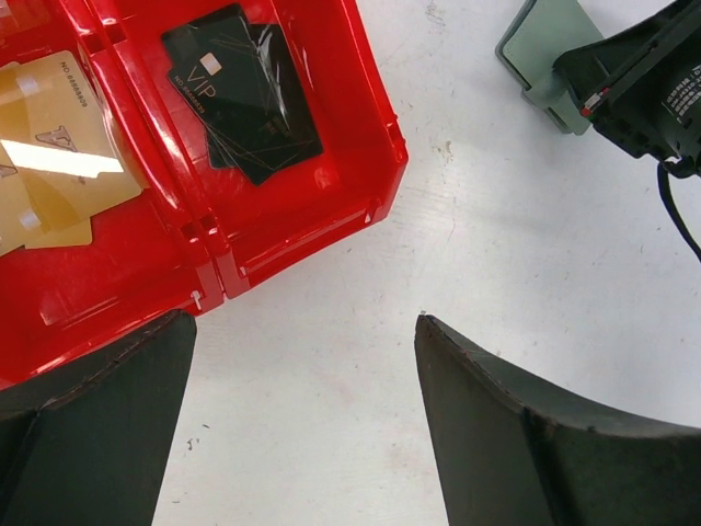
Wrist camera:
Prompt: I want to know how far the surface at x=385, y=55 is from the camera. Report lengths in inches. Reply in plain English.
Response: The surface at x=385, y=55 is at a depth of 13.2 inches.

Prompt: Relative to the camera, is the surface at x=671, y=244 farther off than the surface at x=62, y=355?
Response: yes

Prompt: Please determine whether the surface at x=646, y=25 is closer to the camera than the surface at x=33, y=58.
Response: no

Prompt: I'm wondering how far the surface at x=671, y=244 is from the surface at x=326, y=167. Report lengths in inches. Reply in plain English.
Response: The distance of the surface at x=326, y=167 from the surface at x=671, y=244 is about 15.5 inches.

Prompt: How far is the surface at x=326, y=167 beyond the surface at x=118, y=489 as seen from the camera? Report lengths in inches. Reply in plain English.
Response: The distance from the camera to the surface at x=326, y=167 minus the distance to the surface at x=118, y=489 comes out to 9.3 inches.

